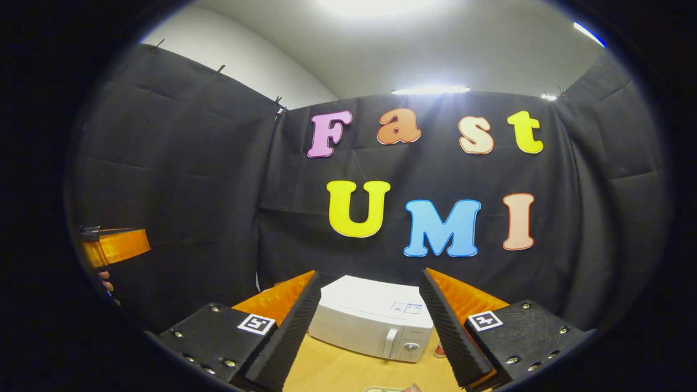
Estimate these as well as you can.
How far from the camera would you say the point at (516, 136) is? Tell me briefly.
The distance from the camera to the point at (516, 136) is 705 millimetres.
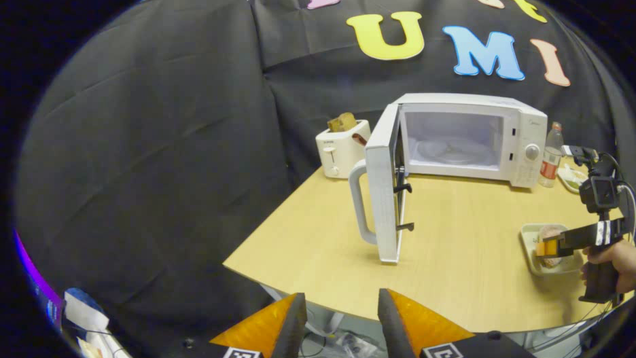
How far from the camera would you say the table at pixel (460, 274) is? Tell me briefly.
The distance from the camera to the table at pixel (460, 274) is 295 millimetres.
